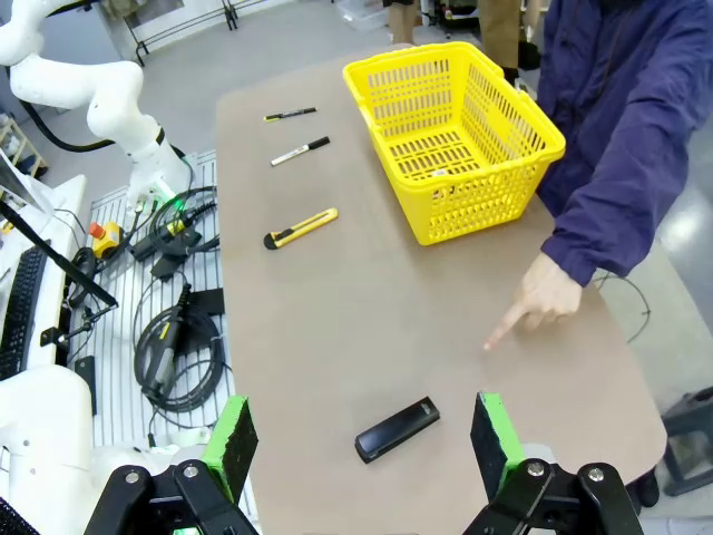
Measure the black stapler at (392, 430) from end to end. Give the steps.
Physical size: about 11.9 cm
Edges: (357, 453), (434, 405)
Apparent size = sqrt((434 - 357)^2 + (453 - 405)^2) = 91 px
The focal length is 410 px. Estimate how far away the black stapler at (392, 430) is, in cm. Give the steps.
Distance from the camera = focal length * physical size / apparent size = 410 * 11.9 / 91 = 53.6 cm
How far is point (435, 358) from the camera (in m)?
0.571
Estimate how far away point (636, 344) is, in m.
1.214
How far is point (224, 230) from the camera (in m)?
0.813
